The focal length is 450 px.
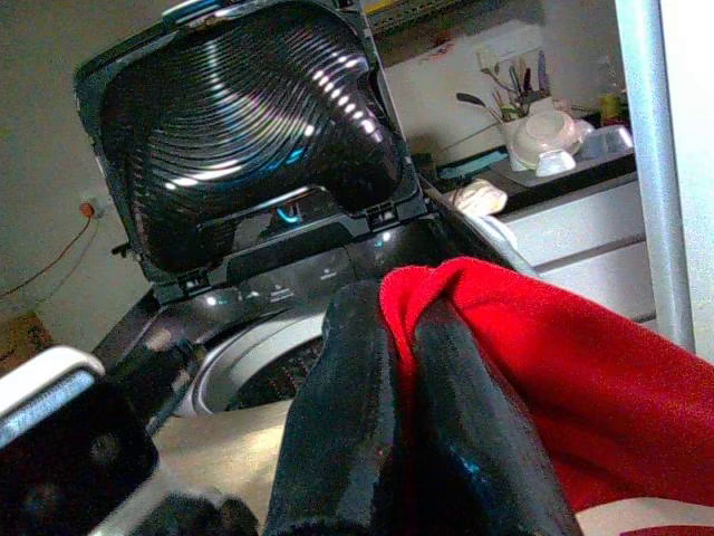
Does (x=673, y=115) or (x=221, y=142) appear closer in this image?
(x=673, y=115)

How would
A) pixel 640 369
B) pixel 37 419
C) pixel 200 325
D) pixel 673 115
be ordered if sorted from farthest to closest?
pixel 200 325 → pixel 673 115 → pixel 37 419 → pixel 640 369

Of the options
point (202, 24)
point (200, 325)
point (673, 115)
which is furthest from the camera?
point (200, 325)

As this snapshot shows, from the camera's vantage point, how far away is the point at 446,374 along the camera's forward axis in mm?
64

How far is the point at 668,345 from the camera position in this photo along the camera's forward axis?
78 mm

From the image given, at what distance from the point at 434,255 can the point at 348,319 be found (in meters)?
0.581

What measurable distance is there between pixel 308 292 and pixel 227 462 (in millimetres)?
403

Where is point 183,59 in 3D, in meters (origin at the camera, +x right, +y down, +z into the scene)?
(-0.243, -0.292, 0.648)

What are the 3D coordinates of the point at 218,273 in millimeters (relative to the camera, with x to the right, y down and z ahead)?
(-237, 20, 799)

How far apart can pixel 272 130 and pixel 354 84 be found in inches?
5.34

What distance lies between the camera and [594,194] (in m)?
0.809

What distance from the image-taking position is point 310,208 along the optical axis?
728mm

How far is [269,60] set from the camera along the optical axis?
637mm

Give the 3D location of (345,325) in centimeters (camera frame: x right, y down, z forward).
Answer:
(-0.1, 1.0, 7.3)

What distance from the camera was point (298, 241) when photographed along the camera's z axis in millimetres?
747

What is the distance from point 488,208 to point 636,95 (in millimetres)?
632

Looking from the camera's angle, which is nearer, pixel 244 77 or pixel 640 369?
pixel 640 369

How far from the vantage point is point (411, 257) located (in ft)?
2.301

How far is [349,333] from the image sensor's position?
70mm

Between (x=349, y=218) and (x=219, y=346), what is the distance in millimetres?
316

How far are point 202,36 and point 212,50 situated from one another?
2.3cm

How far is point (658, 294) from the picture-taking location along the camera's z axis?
28.9 centimetres

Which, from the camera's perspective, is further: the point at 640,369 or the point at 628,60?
the point at 628,60
